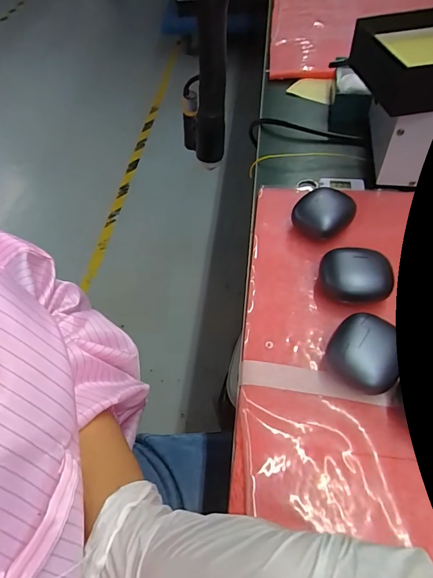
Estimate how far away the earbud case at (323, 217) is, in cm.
35.3
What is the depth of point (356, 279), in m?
0.295
